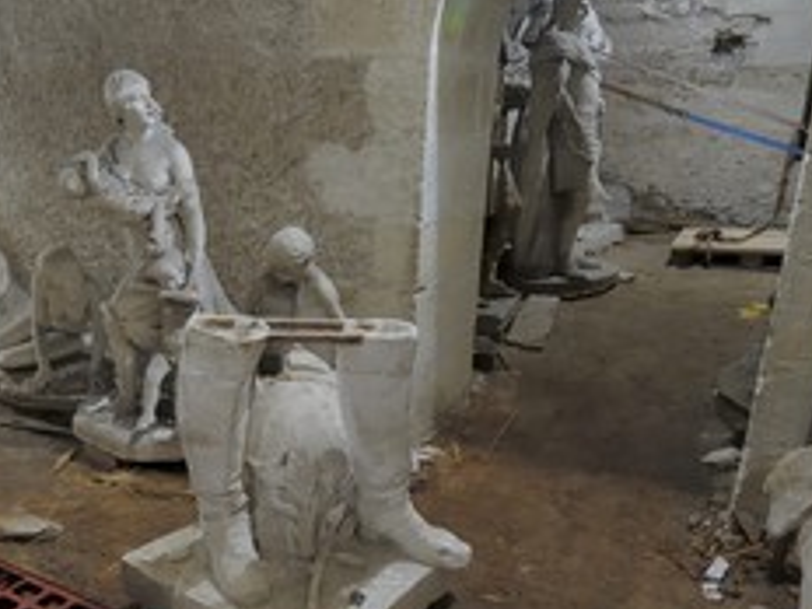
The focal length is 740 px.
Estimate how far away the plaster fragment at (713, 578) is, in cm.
225.1
